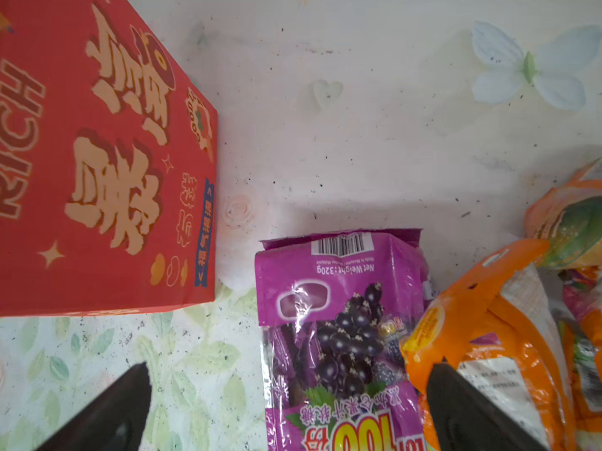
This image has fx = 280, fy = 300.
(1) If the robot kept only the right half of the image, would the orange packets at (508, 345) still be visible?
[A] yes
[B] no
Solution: A
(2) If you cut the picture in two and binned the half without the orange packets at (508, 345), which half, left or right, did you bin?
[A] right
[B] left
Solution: B
